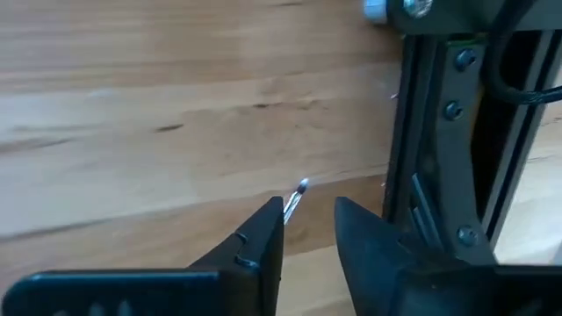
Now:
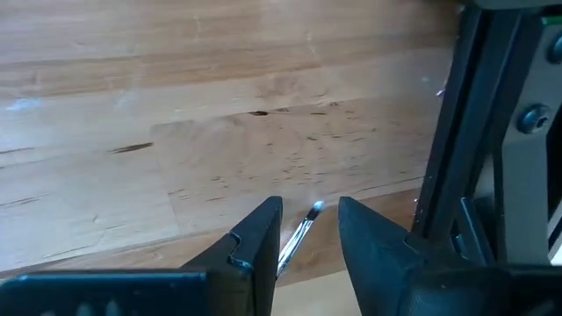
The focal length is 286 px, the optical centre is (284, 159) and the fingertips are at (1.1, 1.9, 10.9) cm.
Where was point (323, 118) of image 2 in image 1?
[307, 112]
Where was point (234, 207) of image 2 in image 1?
[241, 181]
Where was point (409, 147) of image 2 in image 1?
[374, 137]
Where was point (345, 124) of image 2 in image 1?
[323, 117]
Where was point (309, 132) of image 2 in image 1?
[297, 123]
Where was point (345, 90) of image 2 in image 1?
[323, 92]
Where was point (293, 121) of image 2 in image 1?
[285, 113]
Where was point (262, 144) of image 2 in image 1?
[262, 130]
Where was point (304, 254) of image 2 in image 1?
[294, 228]
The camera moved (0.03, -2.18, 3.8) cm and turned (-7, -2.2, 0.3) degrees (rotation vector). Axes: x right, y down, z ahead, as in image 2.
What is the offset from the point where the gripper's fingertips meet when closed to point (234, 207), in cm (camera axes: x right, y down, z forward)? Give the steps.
Match in image 1: (241, 181)
Lens distortion: small
Without the rotation = (241, 181) rotated by (7, 2.2, -0.3) degrees = (252, 146)
Parallax in y = 146 - 207 = -61 px
Pixels from centre = 146 - 159 = -13 px
Depth = (focal length · move down - pixels from centre · move ahead) / parallax = (286 · (-2.18) - (-13) · 3.8) / (-61) = (-623.48 - (-49.4)) / (-61) = -574.08 / (-61) = 9.4 cm
Right of the camera = (x - centre x) · depth / focal length = (234 - 284) · 9.4 / 286 = -1.6 cm
Down from the camera = (y - centre y) · depth / focal length = (207 - 159) · 9.4 / 286 = 1.6 cm
From the fingertips = (right, down, depth) - fingertips = (-1.6, 1.6, 9.4) - (1.1, 1.9, 10.9) = (-2.7, -0.3, -1.5) cm
Would the fingertips close on that exact spot? maybe
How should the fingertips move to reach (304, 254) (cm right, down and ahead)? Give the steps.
Match in image 1: (294, 228)
Lens distortion: small
Without the rotation = (294, 228) rotated by (7, 2.2, -0.3) degrees = (305, 192)
Parallax in y = 192 - 254 = -62 px
Pixels from centre = 192 - 159 = 33 px
Depth = (focal length · move down - pixels from centre · move ahead) / parallax = (286 · (-2.18) - 33 · 3.8) / (-62) = (-623.48 - 125.4) / (-62) = -748.88 / (-62) = 12.1 cm
Right of the camera = (x - centre x) · depth / focal length = (304 - 284) · 12.1 / 286 = 0.8 cm
Down from the camera = (y - centre y) · depth / focal length = (254 - 159) · 12.1 / 286 = 4.0 cm
From the fingertips = (right, down, depth) - fingertips = (0.8, 4.0, 12.1) - (1.1, 1.9, 10.9) = (-0.3, 2.1, 1.2) cm
Would the fingertips close on that exact spot? no
